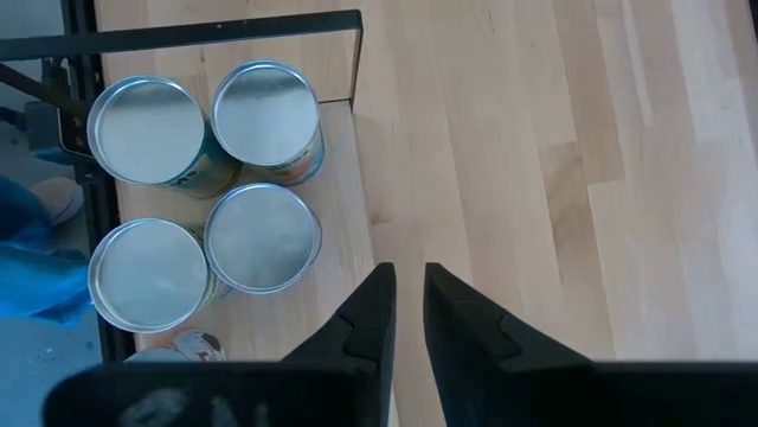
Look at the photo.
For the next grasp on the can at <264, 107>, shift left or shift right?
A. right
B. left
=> B. left
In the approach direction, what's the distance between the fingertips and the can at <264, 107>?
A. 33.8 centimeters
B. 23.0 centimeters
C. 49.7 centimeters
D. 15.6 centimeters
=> D. 15.6 centimeters
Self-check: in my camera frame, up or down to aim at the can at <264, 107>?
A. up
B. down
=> A. up
